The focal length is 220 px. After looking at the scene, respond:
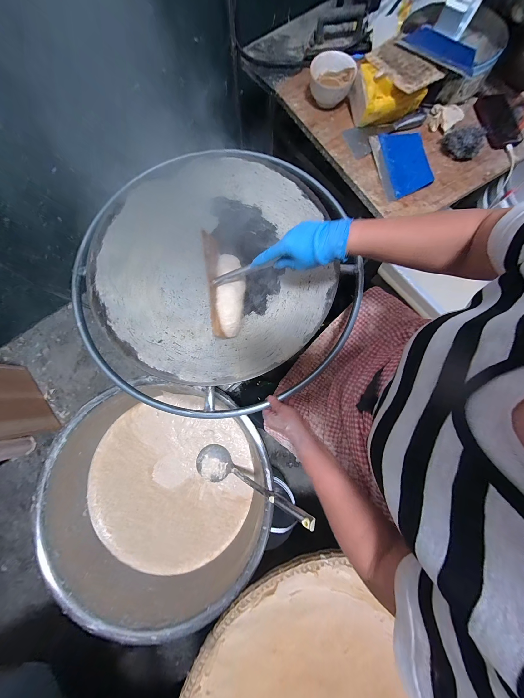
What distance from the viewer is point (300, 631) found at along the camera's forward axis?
0.543 meters

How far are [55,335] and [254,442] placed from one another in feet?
3.660

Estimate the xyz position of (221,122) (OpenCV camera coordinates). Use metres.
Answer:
(-0.149, -0.844, 0.827)

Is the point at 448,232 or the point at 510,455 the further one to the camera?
the point at 448,232

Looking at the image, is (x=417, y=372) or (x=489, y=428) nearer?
(x=489, y=428)

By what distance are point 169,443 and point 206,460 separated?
130 mm

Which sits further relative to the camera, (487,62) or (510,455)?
(487,62)

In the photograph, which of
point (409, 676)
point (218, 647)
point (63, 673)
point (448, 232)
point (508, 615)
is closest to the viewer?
point (508, 615)

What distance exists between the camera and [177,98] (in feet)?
2.470

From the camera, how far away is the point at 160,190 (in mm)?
552

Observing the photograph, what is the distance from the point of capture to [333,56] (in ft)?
1.923

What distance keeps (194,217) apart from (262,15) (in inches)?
34.42

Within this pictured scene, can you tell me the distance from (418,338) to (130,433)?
2.613ft

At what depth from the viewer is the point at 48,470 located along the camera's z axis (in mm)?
579

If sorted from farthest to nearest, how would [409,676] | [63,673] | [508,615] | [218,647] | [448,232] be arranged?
[63,673] > [218,647] > [448,232] > [409,676] > [508,615]

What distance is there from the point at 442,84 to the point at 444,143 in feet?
0.415

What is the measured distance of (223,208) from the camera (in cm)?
54.6

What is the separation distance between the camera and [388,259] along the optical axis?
35.8 centimetres

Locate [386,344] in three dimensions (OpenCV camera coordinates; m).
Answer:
(0.291, -0.010, 0.519)

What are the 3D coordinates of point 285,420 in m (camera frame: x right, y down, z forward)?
(0.045, 0.139, 0.430)

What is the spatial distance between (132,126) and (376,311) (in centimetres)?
104.7

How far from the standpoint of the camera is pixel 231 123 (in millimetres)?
837

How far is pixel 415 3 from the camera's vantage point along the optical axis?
25.46 inches
